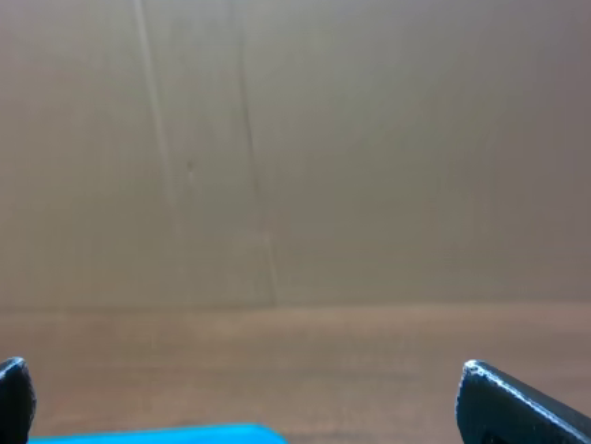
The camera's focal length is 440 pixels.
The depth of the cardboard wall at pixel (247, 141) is 24.6 inches.
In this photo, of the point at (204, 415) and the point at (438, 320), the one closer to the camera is the point at (204, 415).
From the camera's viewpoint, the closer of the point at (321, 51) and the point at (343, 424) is the point at (343, 424).
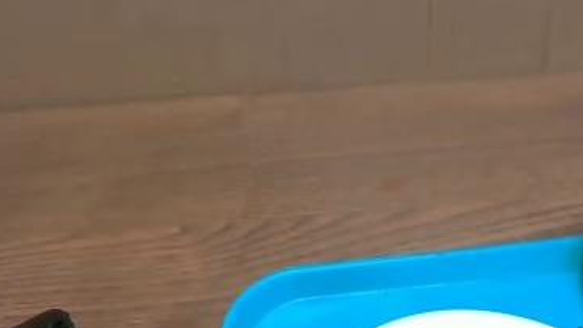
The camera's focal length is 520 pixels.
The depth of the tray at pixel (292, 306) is 12.7 inches.
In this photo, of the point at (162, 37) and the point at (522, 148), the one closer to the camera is the point at (522, 148).
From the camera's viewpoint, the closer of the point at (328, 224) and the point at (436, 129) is the point at (328, 224).
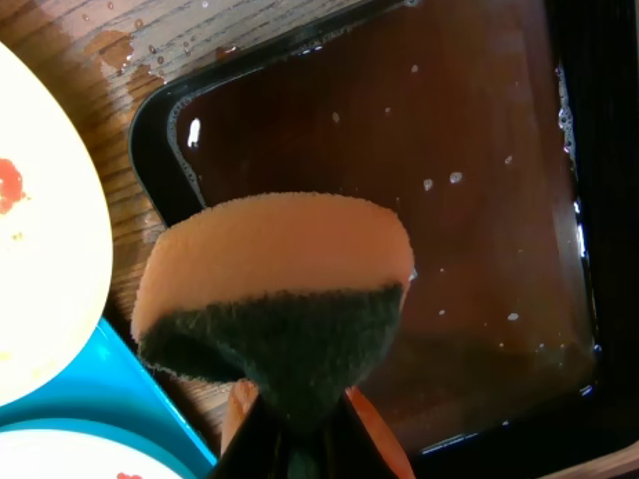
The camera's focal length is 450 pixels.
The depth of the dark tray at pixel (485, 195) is 8.9 inches.
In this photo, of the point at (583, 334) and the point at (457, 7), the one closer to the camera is the point at (457, 7).
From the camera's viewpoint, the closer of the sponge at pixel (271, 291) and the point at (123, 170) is the sponge at pixel (271, 291).
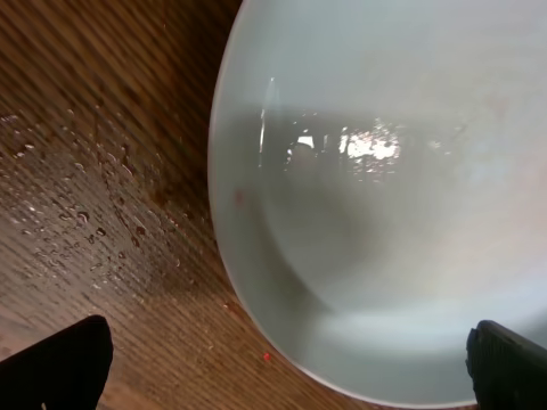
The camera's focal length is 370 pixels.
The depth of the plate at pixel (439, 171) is 5.3 inches.
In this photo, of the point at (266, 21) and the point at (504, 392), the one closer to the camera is the point at (504, 392).
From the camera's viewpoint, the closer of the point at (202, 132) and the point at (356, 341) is the point at (202, 132).
